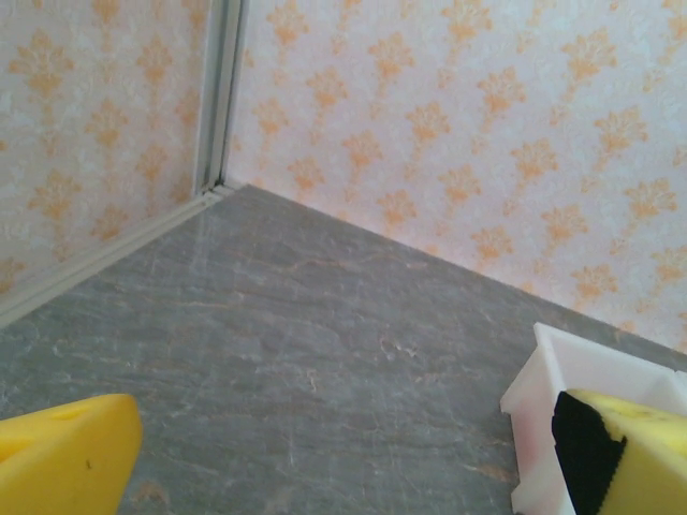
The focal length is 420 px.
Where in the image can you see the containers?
(569, 376)

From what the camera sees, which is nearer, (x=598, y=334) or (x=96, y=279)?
(x=96, y=279)

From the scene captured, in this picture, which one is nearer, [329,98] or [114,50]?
[114,50]

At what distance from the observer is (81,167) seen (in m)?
0.431

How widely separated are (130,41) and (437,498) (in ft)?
1.642

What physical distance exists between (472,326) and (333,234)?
216 millimetres

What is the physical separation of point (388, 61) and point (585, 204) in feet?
1.013

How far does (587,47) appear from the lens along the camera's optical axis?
46.6 cm

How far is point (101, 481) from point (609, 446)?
9.6 centimetres

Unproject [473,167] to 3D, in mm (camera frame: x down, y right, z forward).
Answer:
(-119, 178, 554)

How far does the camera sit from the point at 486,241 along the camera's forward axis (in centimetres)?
58.8

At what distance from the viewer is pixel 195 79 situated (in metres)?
0.554

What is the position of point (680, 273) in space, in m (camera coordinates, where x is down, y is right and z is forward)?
(0.018, 0.433, 0.530)

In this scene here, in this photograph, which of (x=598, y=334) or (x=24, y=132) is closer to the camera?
(x=24, y=132)

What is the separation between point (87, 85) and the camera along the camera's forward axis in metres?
0.401

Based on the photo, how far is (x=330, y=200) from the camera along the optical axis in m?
0.634

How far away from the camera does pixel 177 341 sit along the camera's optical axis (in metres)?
0.346

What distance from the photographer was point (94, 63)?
1.314ft
